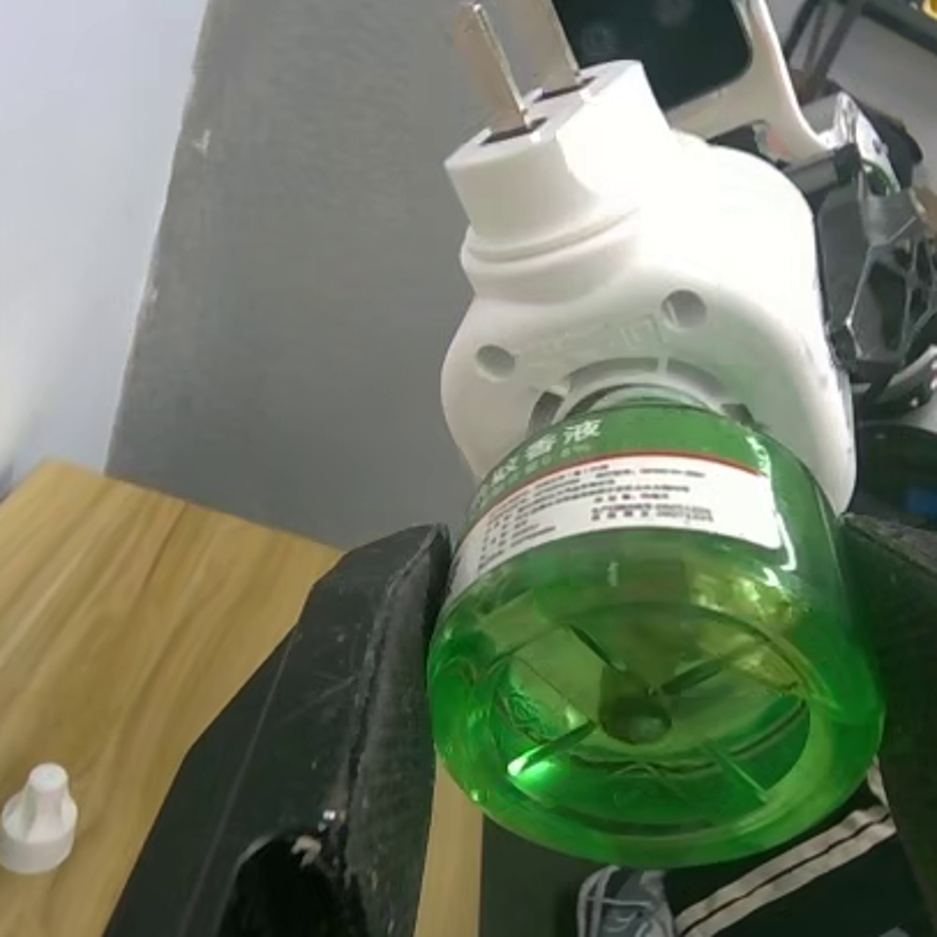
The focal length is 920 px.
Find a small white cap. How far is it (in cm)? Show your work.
Location: (38, 818)
Opposite edges: (25, 876), (53, 764)
Apparent span = √((53 - 25)² + (876 - 764)²) = 115 px
True span ≈ 4.5 cm
Distance from the camera = focal length × true span / apparent span = 920 × 4.5 / 115 = 36.0 cm
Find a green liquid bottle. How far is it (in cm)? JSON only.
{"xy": [638, 663], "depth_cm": 8.5}
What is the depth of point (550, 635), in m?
0.08
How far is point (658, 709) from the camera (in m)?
0.09
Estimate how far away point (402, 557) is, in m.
0.09
